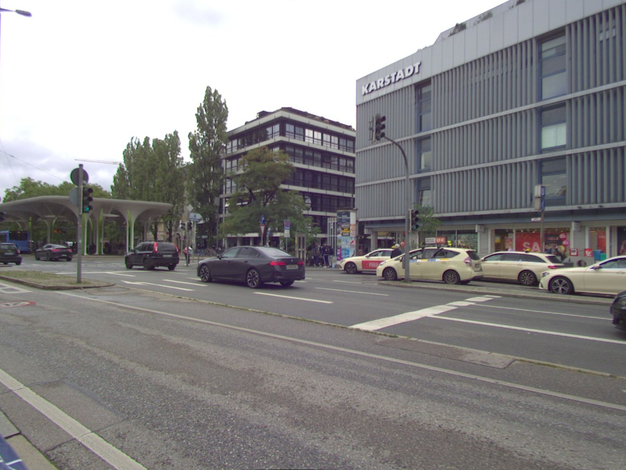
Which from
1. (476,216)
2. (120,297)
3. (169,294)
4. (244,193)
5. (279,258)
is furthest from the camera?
(476,216)

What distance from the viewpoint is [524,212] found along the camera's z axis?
32.4 metres

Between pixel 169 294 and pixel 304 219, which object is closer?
pixel 169 294

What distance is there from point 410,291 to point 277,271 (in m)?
4.42

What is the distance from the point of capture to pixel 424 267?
17.2 meters

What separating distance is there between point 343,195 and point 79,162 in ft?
190

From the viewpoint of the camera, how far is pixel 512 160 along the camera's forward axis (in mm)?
32441

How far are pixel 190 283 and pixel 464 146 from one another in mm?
29463

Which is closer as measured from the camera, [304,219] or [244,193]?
[304,219]

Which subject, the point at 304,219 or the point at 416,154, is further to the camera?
the point at 416,154

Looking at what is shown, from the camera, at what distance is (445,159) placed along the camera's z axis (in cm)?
3711

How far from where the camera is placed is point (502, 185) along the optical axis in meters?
33.7

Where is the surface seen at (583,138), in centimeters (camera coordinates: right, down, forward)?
(1955, -680, 2940)

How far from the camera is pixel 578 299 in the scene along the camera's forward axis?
39.1ft

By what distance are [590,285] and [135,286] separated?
1464 centimetres

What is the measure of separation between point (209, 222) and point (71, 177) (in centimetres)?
5489

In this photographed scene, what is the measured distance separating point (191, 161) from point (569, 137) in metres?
54.8

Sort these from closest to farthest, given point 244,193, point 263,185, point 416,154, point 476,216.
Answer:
point 263,185 → point 244,193 → point 476,216 → point 416,154

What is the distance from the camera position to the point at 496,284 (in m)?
16.2

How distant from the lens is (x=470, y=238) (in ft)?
185

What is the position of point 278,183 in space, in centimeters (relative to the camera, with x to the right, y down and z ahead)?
(-279, -401, 3138)

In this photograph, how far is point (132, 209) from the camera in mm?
48335

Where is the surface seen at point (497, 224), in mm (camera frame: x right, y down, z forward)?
(16058, -890, 35058)
